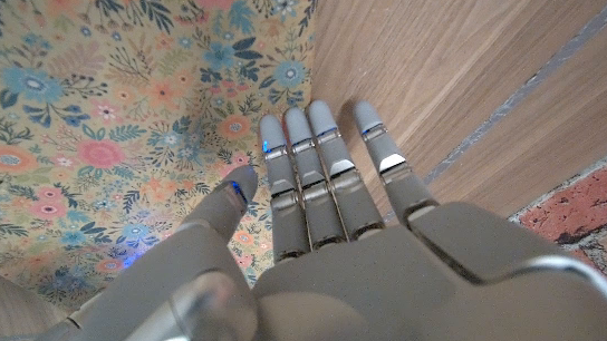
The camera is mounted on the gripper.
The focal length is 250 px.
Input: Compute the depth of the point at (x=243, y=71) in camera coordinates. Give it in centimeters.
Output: 13.7 centimeters
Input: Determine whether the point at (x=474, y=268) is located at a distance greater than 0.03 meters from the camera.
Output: yes
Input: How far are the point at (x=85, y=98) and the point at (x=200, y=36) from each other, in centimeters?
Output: 6.4 centimeters
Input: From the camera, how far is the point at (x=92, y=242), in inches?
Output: 7.0 inches
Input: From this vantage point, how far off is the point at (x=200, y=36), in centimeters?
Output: 12.0 centimeters
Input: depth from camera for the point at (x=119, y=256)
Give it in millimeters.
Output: 193 millimeters
